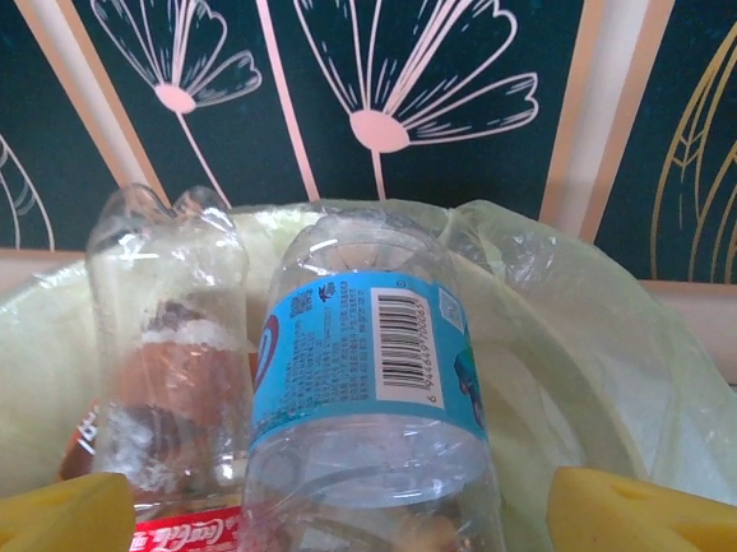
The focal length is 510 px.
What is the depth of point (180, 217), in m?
0.187
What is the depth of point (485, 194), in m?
0.369
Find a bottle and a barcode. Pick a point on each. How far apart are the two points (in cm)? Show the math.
Bottle: at (370, 513), depth: about 11.8 cm
Barcode: at (407, 363), depth: about 13.4 cm
Gap across the image: about 3.5 cm
Depth gap = 13.4 - 11.8 = 1.6 cm
Distance = sqrt(gap across the image^2 + depth gap^2) = sqrt(3.5^2 + 1.6^2) = 3.8 cm
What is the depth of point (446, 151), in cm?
34.8
